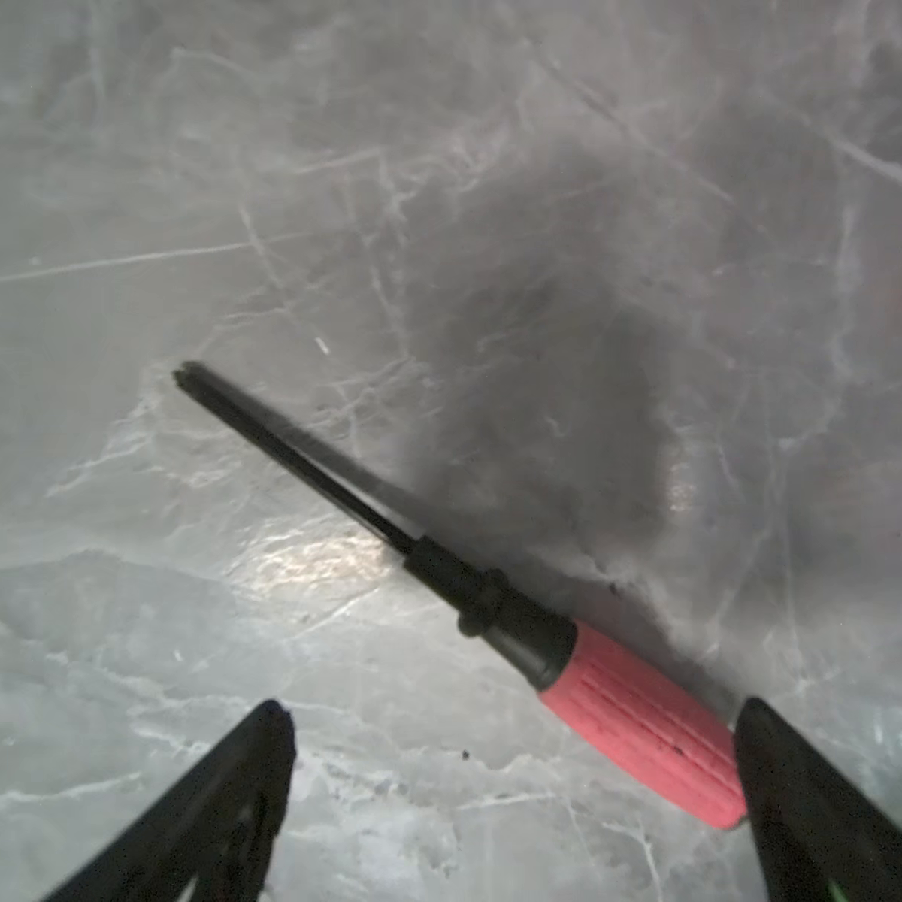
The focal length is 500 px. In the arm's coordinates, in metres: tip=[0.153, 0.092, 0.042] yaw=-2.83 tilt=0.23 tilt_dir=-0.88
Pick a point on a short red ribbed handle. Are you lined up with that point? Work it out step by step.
Short red ribbed handle: pixel (645, 725)
Spot straight below the gripper: (508, 650)
Offset right in the image ≈ 0.030 m
Offset up in the image ≈ -0.013 m
Image right, in the arm's axes = (cos(yaw), sin(yaw)) = (cos(-2.83), sin(-2.83)) = (-0.952, -0.307)
Image up, in the arm's axes = (-sin(yaw), cos(yaw)) = (0.307, -0.952)
Move = offset right × image right + offset up × image up = 0.030 × (-0.952, -0.307) + (-0.013) × (0.307, -0.952) = (-0.033, 0.003) m
New position = tip + move = (0.153, 0.092) + (-0.033, 0.003) = (0.120, 0.095) m
Distance to move = √((-0.033)² + 0.003²) = 0.033 m
Lined up (within 0.02 m)? 0.033 ≥ 0.02, so no
